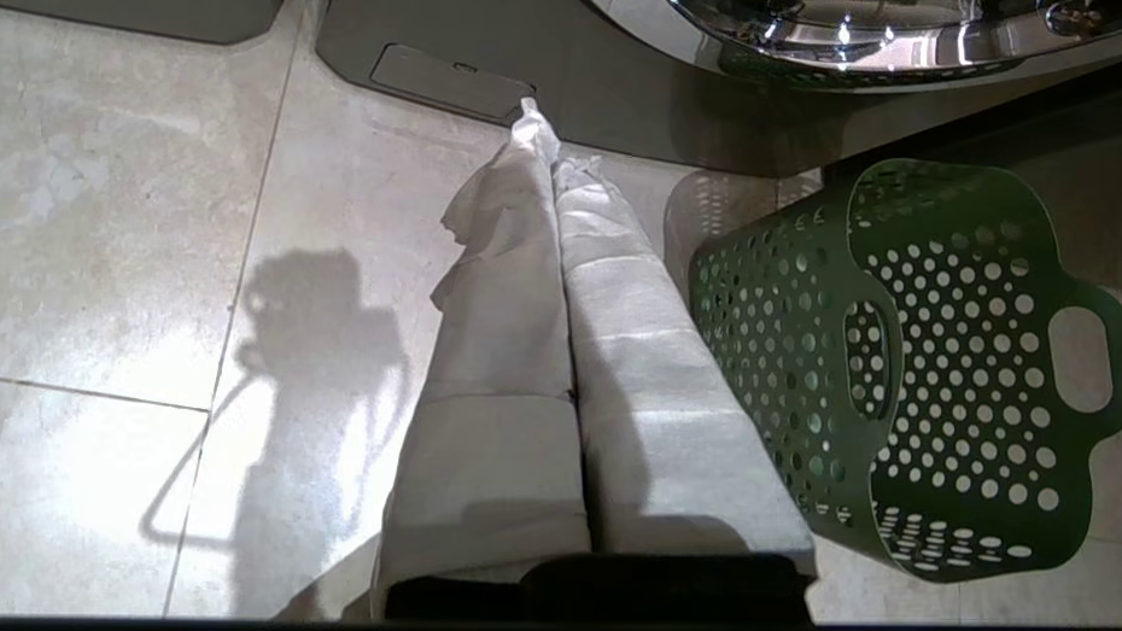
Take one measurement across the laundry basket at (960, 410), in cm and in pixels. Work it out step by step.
Physical span ~ 40.5 cm
Edges: (840, 185), (1044, 567)
Span in the image = sqrt((1044 - 840)**2 + (567 - 185)**2) = 433 px
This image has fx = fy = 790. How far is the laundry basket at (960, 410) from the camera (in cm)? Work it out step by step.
Distance = focal length * physical span / span in the image = 790 * 40.5 / 433 = 73.9 cm
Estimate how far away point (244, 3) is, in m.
0.80
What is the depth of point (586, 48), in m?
0.75
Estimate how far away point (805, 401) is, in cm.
76.8
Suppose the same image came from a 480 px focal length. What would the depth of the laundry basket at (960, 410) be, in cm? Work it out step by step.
Distance = focal length * physical span / span in the image = 480 * 40.5 / 433 = 44.9 cm
